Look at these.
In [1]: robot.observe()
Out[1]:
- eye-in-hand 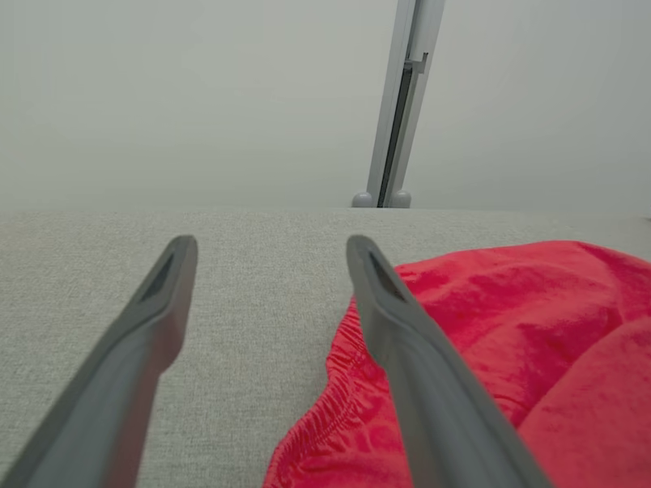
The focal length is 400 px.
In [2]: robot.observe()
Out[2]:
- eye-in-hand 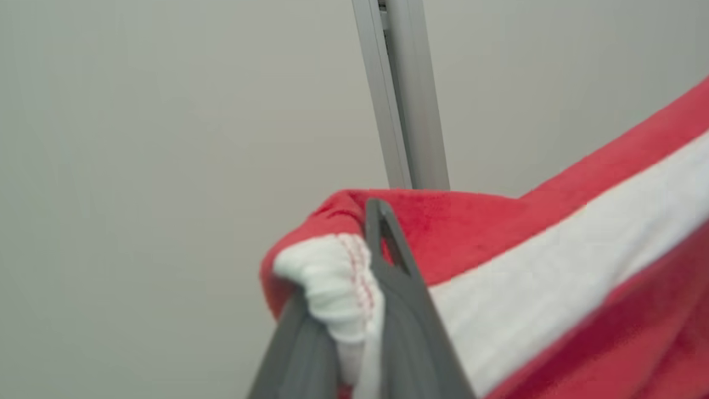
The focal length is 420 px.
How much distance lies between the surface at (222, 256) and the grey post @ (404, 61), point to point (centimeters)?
29.7
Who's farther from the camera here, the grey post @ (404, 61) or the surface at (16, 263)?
grey post @ (404, 61)
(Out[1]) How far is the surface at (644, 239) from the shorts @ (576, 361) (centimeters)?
31.3
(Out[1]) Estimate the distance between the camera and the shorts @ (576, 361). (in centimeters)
23.0
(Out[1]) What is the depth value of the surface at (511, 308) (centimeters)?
27.3
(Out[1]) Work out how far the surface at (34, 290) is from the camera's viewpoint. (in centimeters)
27.6
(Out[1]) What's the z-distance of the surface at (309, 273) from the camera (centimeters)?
33.0
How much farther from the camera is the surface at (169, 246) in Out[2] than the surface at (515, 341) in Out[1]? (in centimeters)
18.1
